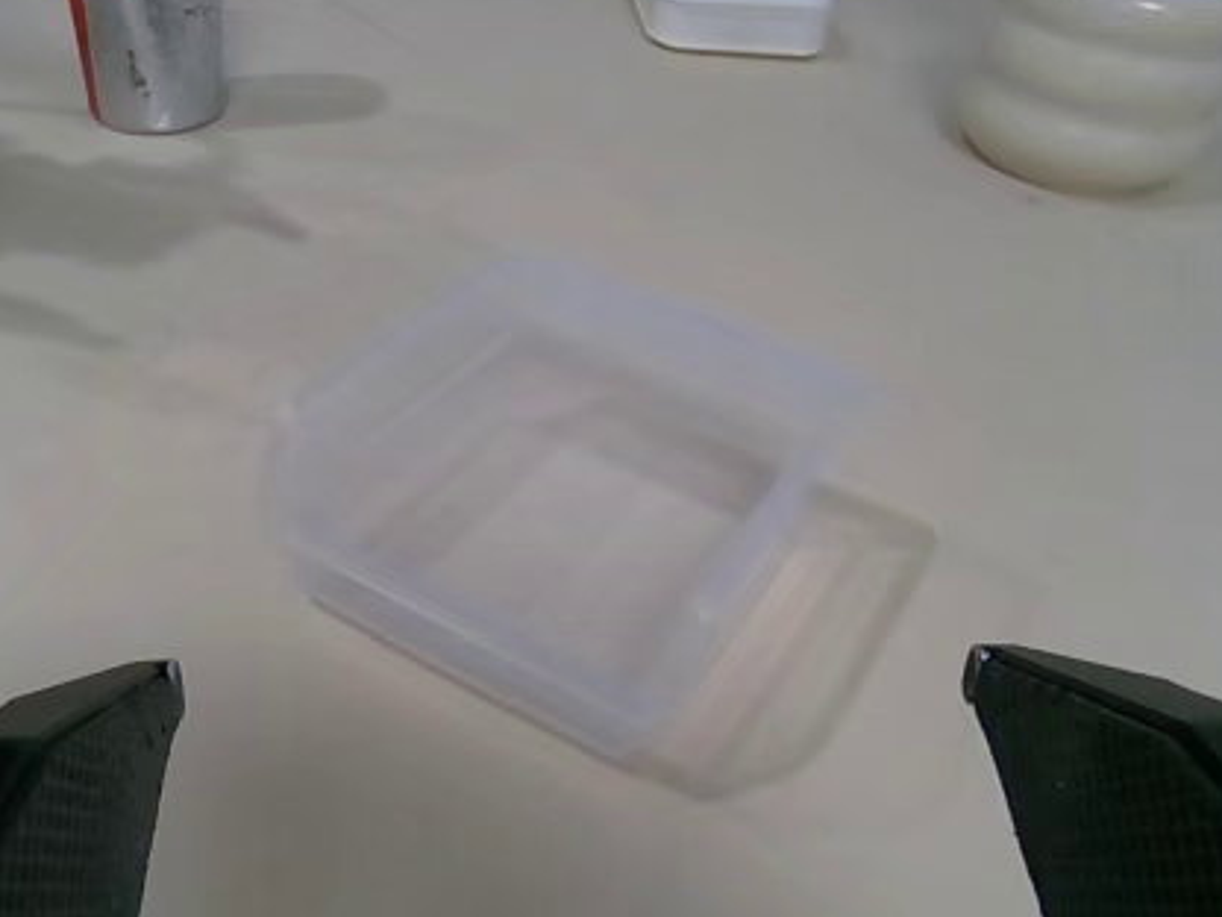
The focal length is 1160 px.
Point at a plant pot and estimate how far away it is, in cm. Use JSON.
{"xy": [1094, 92], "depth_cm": 45.9}
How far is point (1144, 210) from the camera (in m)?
0.48
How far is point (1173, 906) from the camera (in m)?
0.07
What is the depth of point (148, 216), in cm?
40.4
